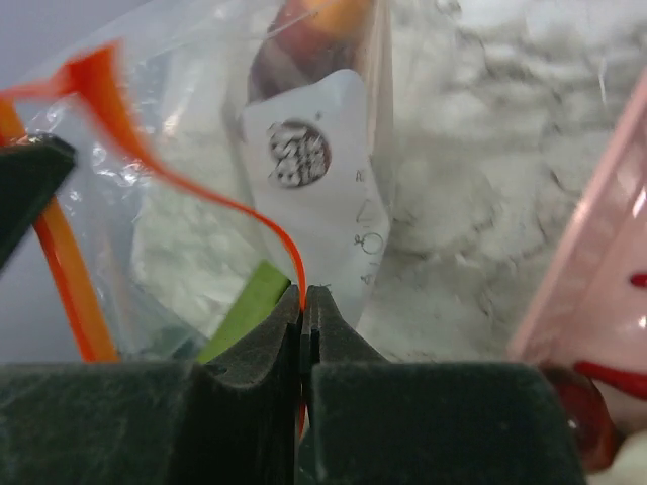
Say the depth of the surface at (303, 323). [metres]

Approximately 0.112 m.

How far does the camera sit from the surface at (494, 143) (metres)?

It's roughly 0.267 m from the lens.

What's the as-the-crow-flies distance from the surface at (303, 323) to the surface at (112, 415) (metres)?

It comes to 0.082 m.

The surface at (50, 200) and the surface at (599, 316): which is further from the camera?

That's the surface at (599, 316).

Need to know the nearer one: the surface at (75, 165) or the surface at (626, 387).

The surface at (75, 165), it seems.

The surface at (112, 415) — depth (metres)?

Roughly 0.031 m.

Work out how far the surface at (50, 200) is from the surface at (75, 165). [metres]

That's roughly 0.016 m.

